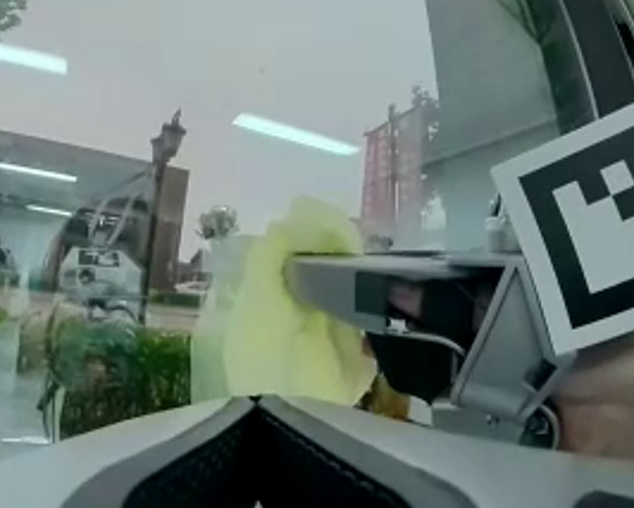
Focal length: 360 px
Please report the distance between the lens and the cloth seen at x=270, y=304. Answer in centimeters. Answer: 20.4cm or so.
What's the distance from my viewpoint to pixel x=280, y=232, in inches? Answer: Somewhere near 8.0in.
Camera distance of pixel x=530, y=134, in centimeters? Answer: It's 93.8cm away.
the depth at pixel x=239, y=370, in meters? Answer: Pixel x=239, y=370 sits about 0.197m away.
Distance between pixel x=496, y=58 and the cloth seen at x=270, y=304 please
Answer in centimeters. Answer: Approximately 108.2cm.
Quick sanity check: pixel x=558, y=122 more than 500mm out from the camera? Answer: yes
